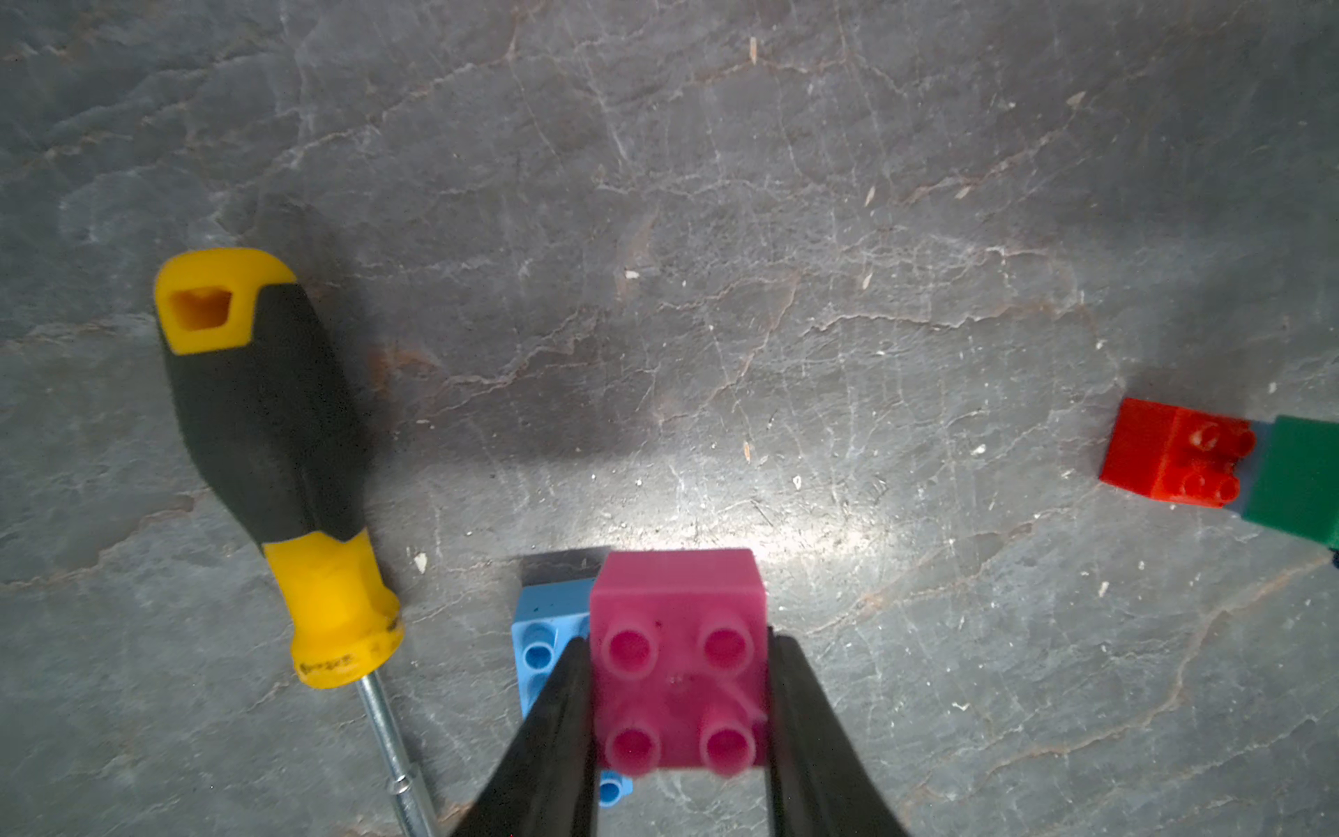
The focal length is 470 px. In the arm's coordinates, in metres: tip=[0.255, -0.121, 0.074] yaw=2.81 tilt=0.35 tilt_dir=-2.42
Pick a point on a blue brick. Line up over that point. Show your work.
Blue brick: at (555, 605)
Going straight down, the gripper lands at: (675, 672)
Gap right in the picture ≈ -0.029 m
Gap up in the picture ≈ -0.014 m (as if seen from straight overhead; perspective puts the point's pixel above the landing spot)
Picture right, in the arm's axes = (cos(yaw), sin(yaw)) = (cos(2.81), sin(2.81)) = (-0.946, 0.326)
Picture up, in the arm's axes = (-sin(yaw), cos(yaw)) = (-0.326, -0.946)
Move = gap right * picture right + gap up * picture up = -0.029 * (-0.946, 0.326) + (-0.014) * (-0.326, -0.946) = (0.032, 0.004) m
Goal = tip + move = (0.255, -0.121) + (0.032, 0.004) = (0.287, -0.117) m
Length of the move = sqrt(0.032^2 + 0.004^2) = 0.032 m
Lined up to begin with (within 0.02 m)? 0.032 >= 0.02, so no
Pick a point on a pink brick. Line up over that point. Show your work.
Pink brick: at (676, 605)
Going straight down, the gripper lands at: (675, 672)
Gap right in the picture ≈ -0.001 m
Gap up in the picture ≈ 0.020 m
Picture right, in the arm's axes = (cos(yaw), sin(yaw)) = (cos(2.81), sin(2.81)) = (-0.946, 0.326)
Picture up, in the arm's axes = (-sin(yaw), cos(yaw)) = (-0.326, -0.946)
Move = gap right * picture right + gap up * picture up = -0.001 * (-0.946, 0.326) + 0.020 * (-0.326, -0.946) = (-0.006, -0.019) m
Goal = tip + move = (0.255, -0.121) + (-0.006, -0.019) = (0.249, -0.140) m
Length of the move = sqrt((-0.006)^2 + (-0.019)^2) = 0.01992 m
Lined up to begin with (within 0.02 m)? 0.01992 < 0.02, so yes
